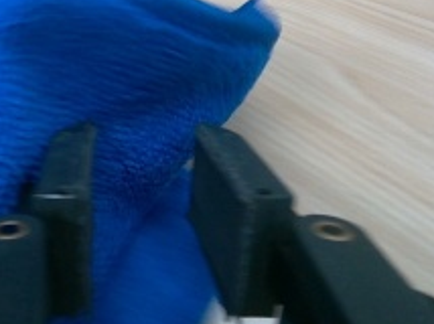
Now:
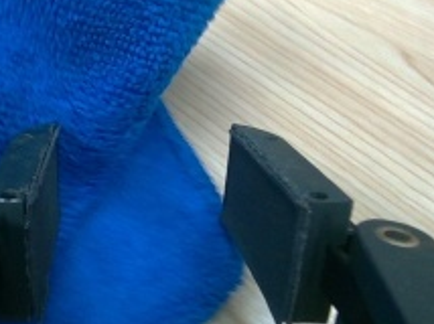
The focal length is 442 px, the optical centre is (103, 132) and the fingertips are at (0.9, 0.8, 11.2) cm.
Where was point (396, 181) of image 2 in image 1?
[344, 190]
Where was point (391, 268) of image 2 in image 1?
[327, 261]
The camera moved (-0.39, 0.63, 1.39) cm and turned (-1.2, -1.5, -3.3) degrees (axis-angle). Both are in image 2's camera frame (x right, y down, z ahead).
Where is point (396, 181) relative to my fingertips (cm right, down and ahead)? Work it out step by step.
In image 1: (344, 190)
Lens distortion: small
Without the rotation = (344, 190) rotated by (1.2, 1.5, 3.3) degrees = (355, 196)
Shift in x = 355 - 396 = -41 px
Pixels from centre = 355 - 103 = 252 px
Depth = (focal length * move right - pixels from centre * move ahead) / shift = (442 * (-0.39) - 252 * 1.39) / (-41) = (-172.38 - 350.28) / (-41) = -522.66 / (-41) = 12.7 cm
Right of the camera = (x - centre x) * depth / focal length = (396 - 103) * 12.7 / 442 = 8.4 cm
Down from the camera = (y - centre y) * depth / focal length = (181 - 132) * 12.7 / 442 = 1.4 cm
From the fingertips = (right, down, depth) - fingertips = (8.4, 1.4, 12.7) - (0.9, 0.8, 11.2) = (7.5, 0.6, 1.5) cm
Would the fingertips close on that exact spot? no
